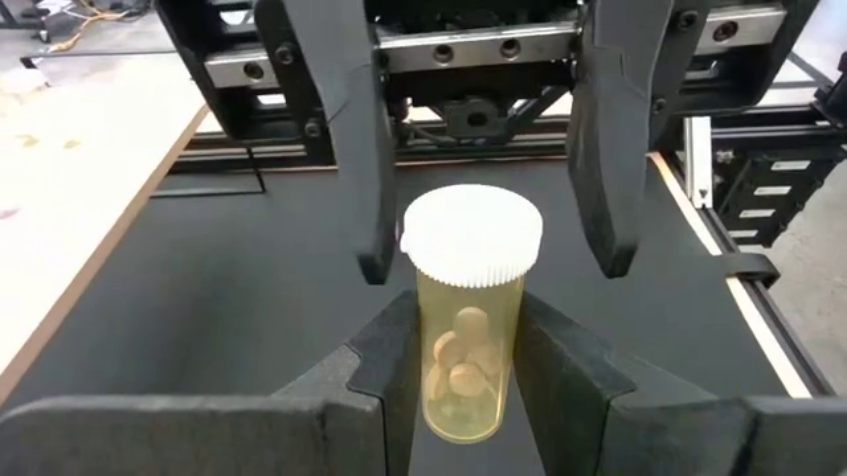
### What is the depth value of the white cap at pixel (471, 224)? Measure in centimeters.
Maybe 9.0 centimeters.

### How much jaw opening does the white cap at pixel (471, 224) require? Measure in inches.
Approximately 1.1 inches.

